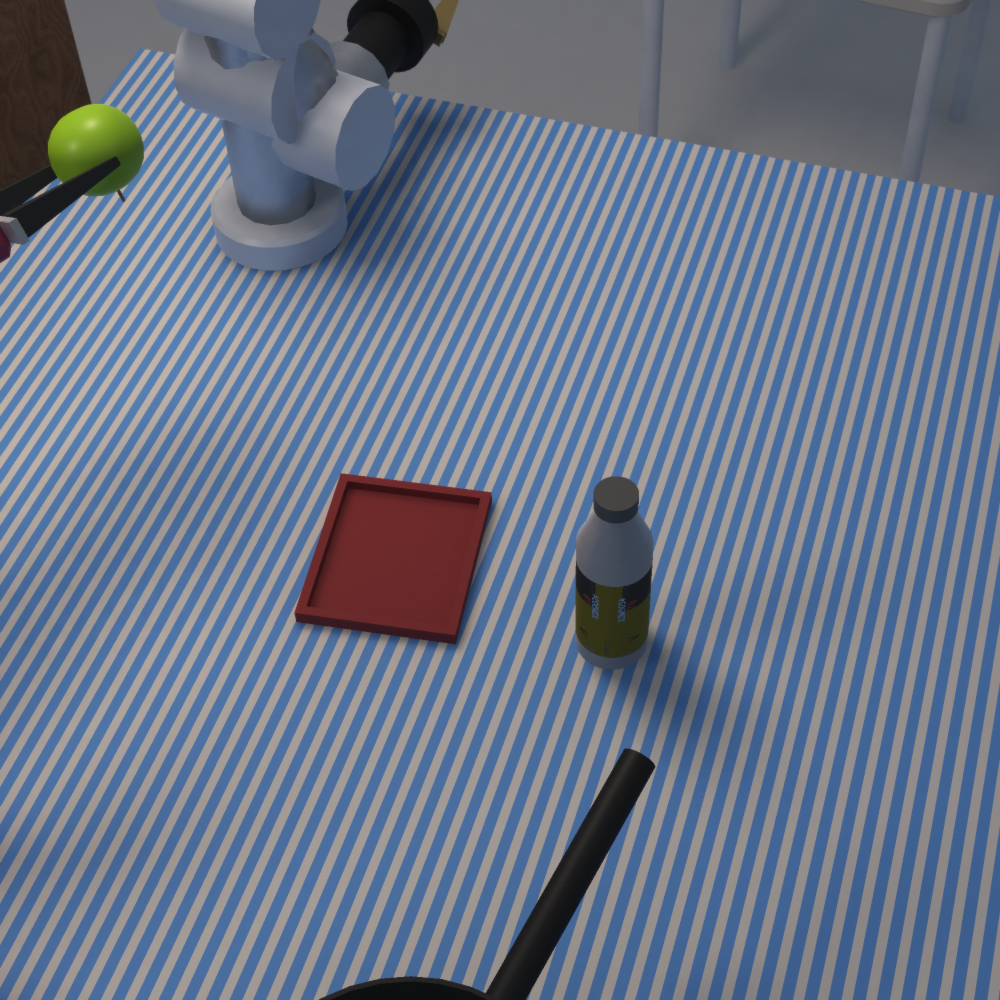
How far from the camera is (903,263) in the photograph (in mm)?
1483

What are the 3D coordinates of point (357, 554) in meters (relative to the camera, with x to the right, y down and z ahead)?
(-0.109, 0.042, 1.288)

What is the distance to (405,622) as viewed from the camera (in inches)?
48.63

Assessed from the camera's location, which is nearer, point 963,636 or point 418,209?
point 963,636

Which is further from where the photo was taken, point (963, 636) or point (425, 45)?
point (425, 45)

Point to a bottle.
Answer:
(613, 577)

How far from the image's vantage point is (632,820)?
1138mm

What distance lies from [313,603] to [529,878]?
0.909 ft

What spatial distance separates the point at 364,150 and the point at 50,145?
33.9 cm

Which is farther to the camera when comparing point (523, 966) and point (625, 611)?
point (625, 611)

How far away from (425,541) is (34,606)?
299 millimetres

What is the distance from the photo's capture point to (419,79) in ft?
9.065

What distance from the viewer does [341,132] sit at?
1388 millimetres

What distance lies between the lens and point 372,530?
130.3 cm

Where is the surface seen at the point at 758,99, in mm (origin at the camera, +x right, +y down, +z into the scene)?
(415, -642, 2700)

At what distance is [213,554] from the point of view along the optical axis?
1.297m

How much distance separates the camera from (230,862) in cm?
112.7

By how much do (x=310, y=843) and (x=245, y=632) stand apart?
0.186 meters
